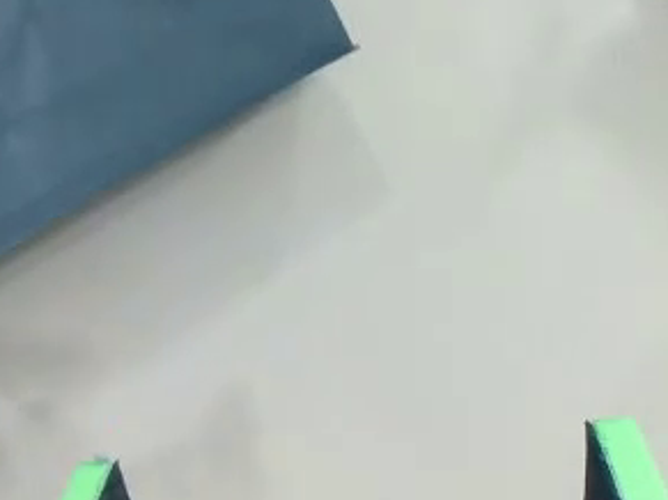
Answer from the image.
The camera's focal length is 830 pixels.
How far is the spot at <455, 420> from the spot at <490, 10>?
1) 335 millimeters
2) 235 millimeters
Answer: 2)
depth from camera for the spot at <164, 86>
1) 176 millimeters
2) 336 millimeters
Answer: 2)
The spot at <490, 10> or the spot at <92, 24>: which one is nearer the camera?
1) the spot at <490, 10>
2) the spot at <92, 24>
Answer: 2)
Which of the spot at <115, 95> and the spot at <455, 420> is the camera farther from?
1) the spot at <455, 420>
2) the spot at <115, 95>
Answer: 1)
